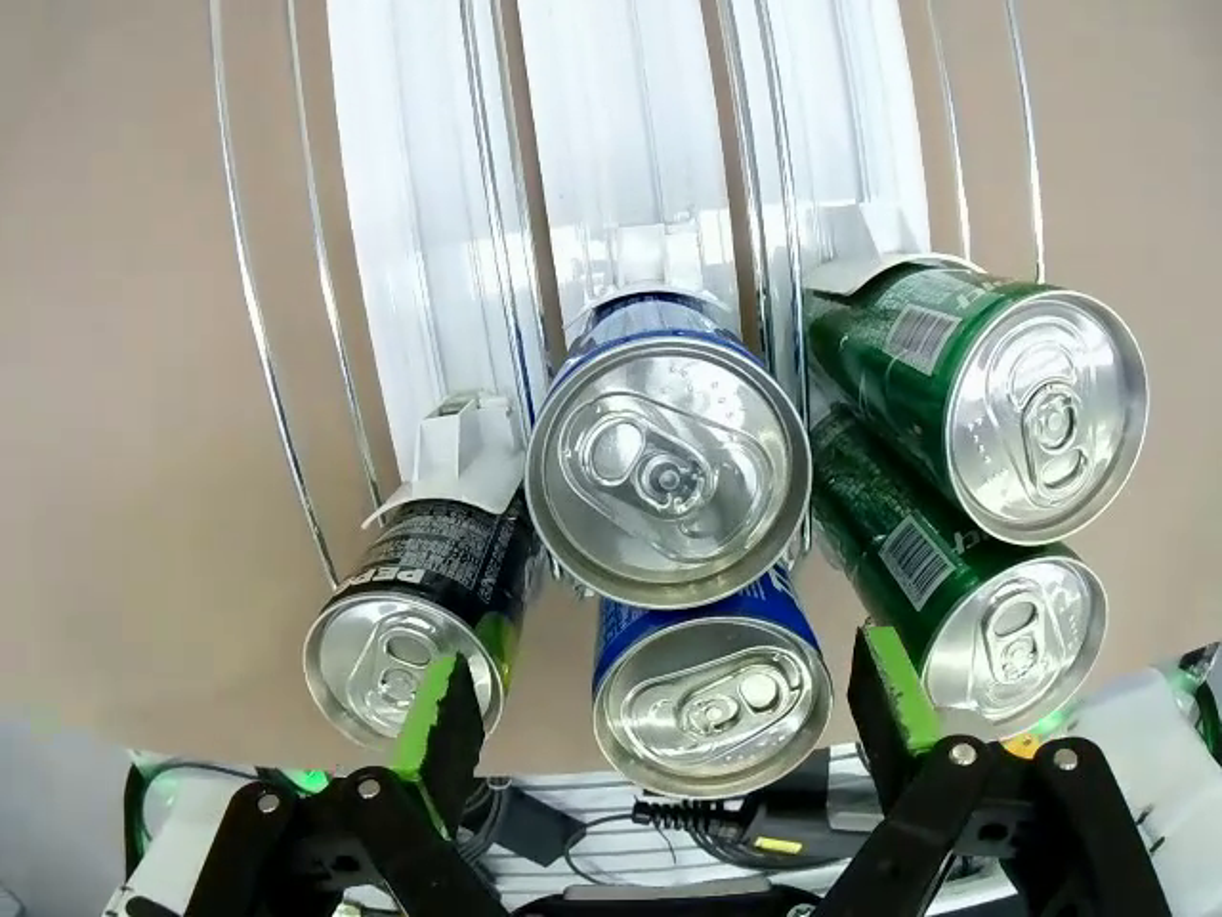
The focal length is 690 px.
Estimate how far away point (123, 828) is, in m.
0.479
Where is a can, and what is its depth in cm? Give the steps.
Location: (711, 696)
Opposite edges: (594, 711), (825, 668)
Size in pixels = sqrt((825 - 594)^2 + (711 - 668)^2) = 235 px
Real size: about 5.0 cm
Depth = focal length * real size / size in pixels = 690 * 5.0 / 235 = 14.7 cm
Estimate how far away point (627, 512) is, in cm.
12.7
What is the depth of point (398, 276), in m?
0.241
